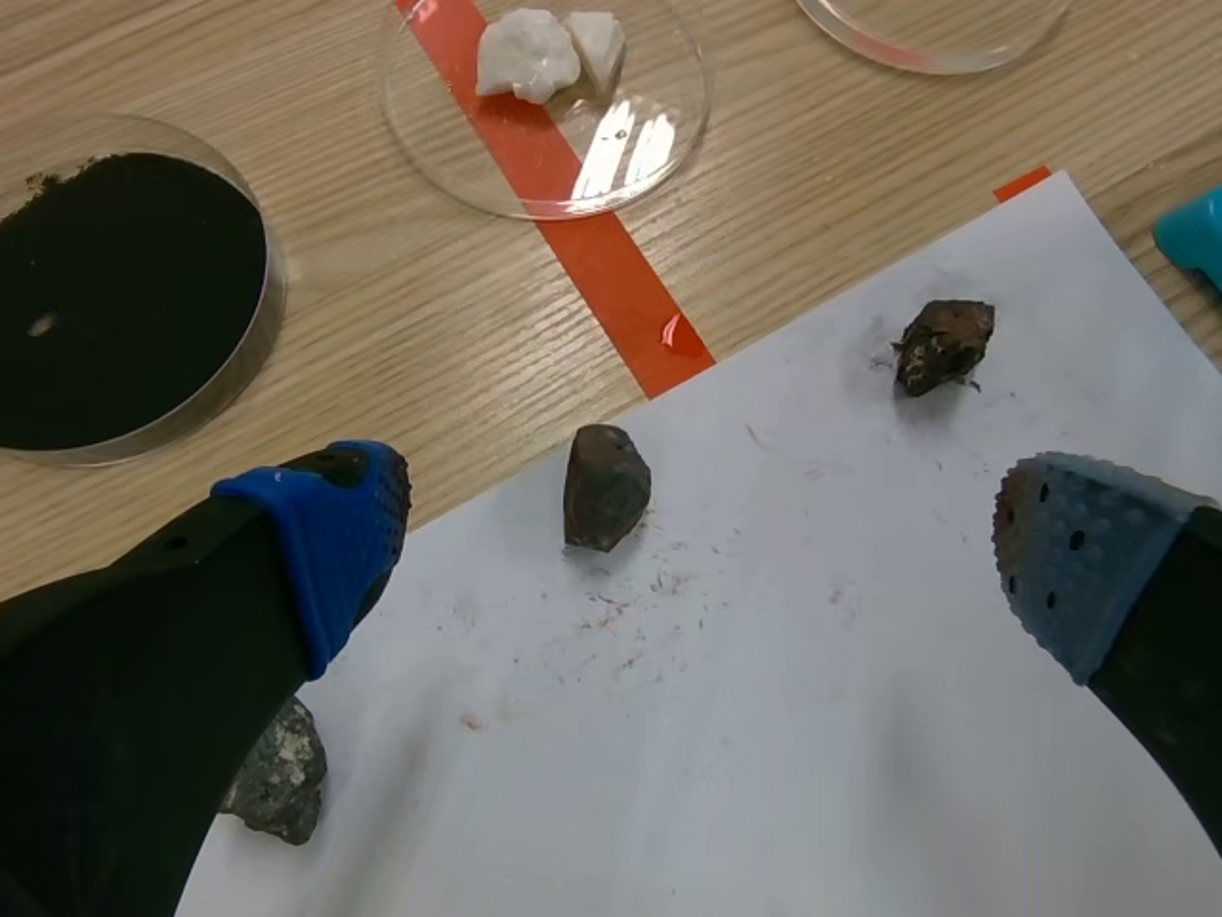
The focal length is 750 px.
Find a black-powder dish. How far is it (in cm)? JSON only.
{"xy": [125, 287], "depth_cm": 18.5}
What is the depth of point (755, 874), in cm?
15.9
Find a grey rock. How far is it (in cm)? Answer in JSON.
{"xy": [283, 774], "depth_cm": 14.3}
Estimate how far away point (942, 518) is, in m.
0.182
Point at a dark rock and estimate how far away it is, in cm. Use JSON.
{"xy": [608, 488], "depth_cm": 16.0}
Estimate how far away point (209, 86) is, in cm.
20.5
